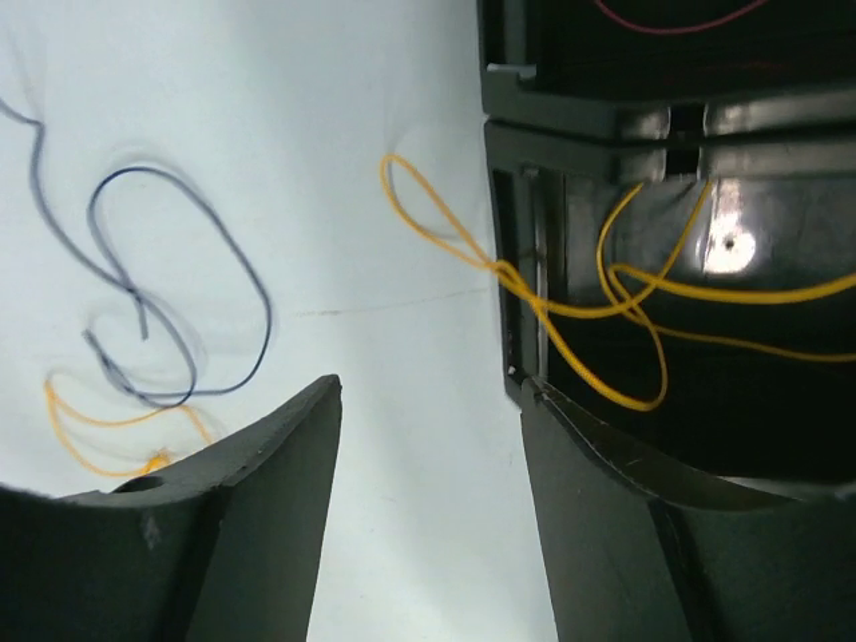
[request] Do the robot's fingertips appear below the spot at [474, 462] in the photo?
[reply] no
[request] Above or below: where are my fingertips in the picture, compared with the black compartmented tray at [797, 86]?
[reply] below
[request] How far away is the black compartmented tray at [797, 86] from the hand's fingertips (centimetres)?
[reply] 11.1
